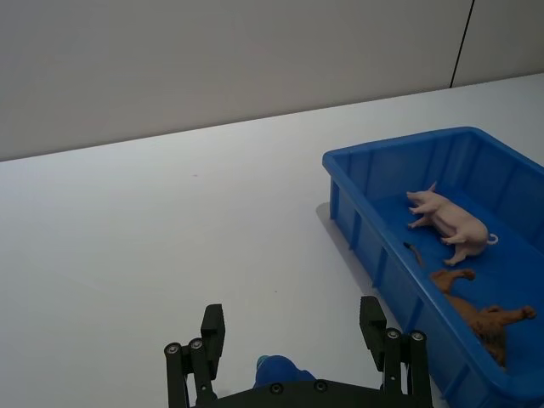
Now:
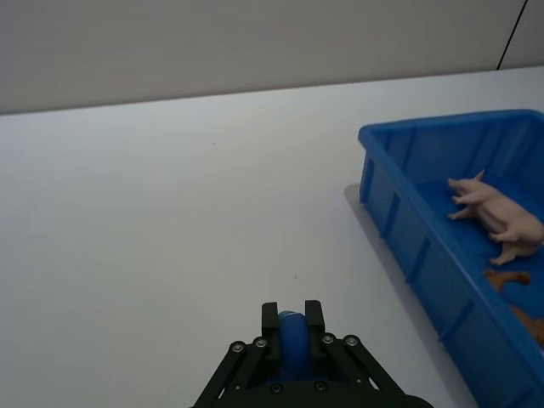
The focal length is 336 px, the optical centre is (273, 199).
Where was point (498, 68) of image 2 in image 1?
[451, 86]
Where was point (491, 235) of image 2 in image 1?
[443, 239]
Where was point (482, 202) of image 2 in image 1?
[435, 211]
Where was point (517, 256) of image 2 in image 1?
[467, 255]
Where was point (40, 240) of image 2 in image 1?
[38, 276]
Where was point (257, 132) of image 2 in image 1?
[235, 160]
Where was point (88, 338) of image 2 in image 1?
[91, 363]
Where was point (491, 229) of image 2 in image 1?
[444, 234]
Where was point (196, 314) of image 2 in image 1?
[189, 332]
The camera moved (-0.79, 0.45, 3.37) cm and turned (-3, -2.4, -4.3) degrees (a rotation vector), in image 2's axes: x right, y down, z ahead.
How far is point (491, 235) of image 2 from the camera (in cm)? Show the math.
Same point in image 1: (443, 239)
Lens distortion: small
Without the rotation = (443, 239) rotated by (3, 2.4, 4.3) degrees = (457, 235)
Disparity in x = 457 − 491 = -34 px
Pixels from centre = 457 − 273 = 184 px
Depth = (focal length × move right − pixels from centre × move ahead) ÷ disparity = (336 × (-0.79) − 184 × 3.37) ÷ (-34) = (-265.44 − 620.08) ÷ (-34) = -885.52 ÷ (-34) = 26.0 cm
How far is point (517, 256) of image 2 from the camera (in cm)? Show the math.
Same point in image 1: (467, 255)
Lens distortion: small
Without the rotation = (467, 255) rotated by (3, 2.4, 4.3) degrees = (480, 253)
Disparity in x = 480 − 517 = -37 px
Pixels from centre = 480 − 273 = 207 px
Depth = (focal length × move right − pixels from centre × move ahead) ÷ disparity = (336 × (-0.79) − 207 × 3.37) ÷ (-37) = (-265.44 − 697.59) ÷ (-37) = -963.03 ÷ (-37) = 26.0 cm
